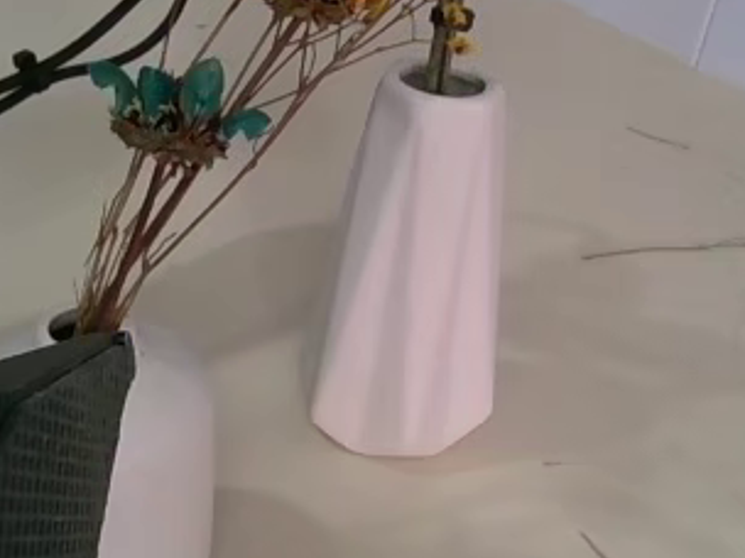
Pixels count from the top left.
<question>Edge to edge, how wide is the tall faceted vase at 408,336? Use cm.</question>
<answer>6</answer>
<question>depth from camera for the tall faceted vase at 408,336
Use cm.</question>
<answer>35</answer>
